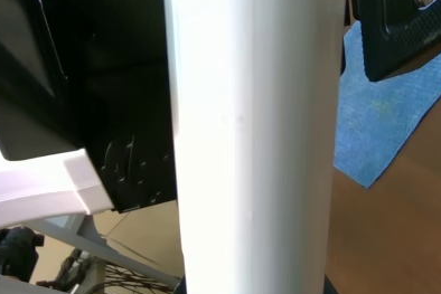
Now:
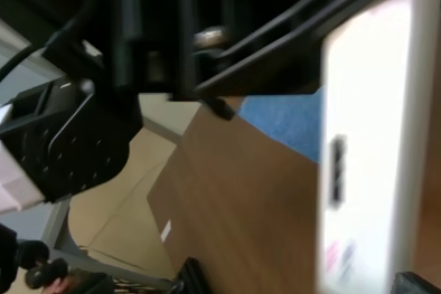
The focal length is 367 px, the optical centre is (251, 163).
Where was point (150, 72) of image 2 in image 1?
moved
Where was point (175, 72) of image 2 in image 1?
moved
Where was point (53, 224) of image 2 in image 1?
hidden
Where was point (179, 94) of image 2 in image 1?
moved
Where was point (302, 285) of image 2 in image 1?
out of view
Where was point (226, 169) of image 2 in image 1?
hidden
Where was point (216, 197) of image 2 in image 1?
hidden
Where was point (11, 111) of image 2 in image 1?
moved
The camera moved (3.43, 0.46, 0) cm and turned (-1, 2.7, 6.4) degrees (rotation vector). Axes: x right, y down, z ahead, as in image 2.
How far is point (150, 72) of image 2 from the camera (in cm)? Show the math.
Same point in image 1: it moved, so can't triangulate
Estimated depth ≈ 15.8 cm
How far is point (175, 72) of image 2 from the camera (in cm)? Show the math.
Same point in image 1: it moved, so can't triangulate
Estimated depth ≈ 16.0 cm
